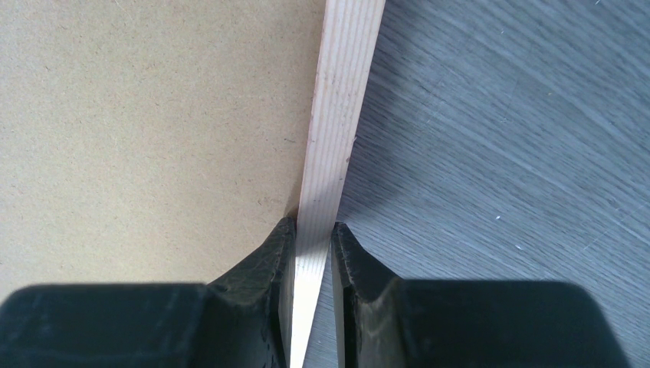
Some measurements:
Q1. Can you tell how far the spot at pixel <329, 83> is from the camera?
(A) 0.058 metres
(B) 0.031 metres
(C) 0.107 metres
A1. (C) 0.107 metres

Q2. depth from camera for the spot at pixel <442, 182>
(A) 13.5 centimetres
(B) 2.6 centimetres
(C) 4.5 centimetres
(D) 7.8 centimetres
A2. (A) 13.5 centimetres

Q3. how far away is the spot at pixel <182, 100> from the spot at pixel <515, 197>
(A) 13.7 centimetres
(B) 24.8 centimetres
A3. (A) 13.7 centimetres

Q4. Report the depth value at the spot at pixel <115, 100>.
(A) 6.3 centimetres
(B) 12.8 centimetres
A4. (B) 12.8 centimetres

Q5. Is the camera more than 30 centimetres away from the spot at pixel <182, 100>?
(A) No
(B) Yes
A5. (A) No

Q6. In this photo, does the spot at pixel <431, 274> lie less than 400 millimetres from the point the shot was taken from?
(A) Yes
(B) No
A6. (A) Yes

